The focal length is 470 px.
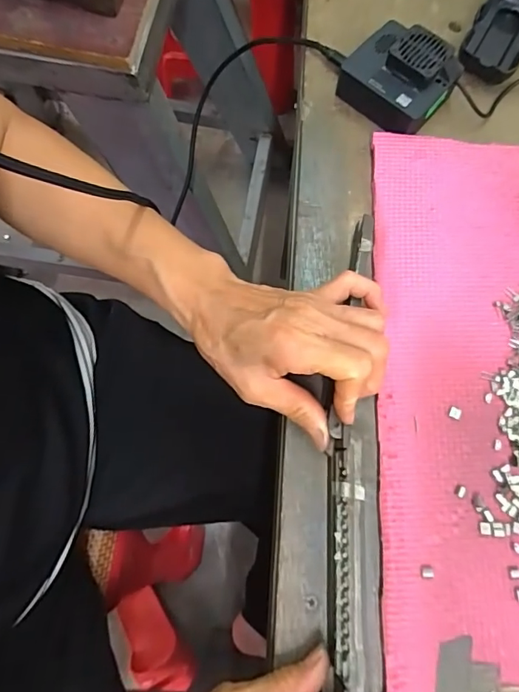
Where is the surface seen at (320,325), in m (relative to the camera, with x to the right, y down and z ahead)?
(0.036, -0.014, 0.274)

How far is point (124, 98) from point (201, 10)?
25.5 centimetres

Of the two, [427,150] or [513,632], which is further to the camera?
[427,150]

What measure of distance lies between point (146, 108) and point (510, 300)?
1.369 ft

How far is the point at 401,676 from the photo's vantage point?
0.958 feet

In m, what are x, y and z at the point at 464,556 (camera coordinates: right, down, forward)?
(0.124, 0.123, 0.301)

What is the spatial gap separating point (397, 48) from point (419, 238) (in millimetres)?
150

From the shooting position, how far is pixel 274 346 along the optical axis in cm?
26.9

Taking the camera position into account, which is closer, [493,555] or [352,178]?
[493,555]

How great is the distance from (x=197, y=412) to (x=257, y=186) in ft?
2.010

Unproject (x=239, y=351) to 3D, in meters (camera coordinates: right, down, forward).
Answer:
(-0.011, 0.000, 0.288)

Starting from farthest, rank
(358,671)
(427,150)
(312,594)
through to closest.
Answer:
1. (427,150)
2. (312,594)
3. (358,671)

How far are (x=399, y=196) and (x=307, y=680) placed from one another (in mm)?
305

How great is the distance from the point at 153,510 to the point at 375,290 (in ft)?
1.104

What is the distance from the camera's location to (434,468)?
31.1cm

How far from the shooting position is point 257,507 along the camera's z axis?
1.642 feet

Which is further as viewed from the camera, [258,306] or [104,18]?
[104,18]

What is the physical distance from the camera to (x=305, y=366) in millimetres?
269

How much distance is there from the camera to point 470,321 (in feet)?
1.073

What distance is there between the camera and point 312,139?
1.214ft

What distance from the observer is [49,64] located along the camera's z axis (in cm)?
44.2

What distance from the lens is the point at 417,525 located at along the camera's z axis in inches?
12.00

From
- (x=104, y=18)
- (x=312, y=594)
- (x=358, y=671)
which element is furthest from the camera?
(x=104, y=18)
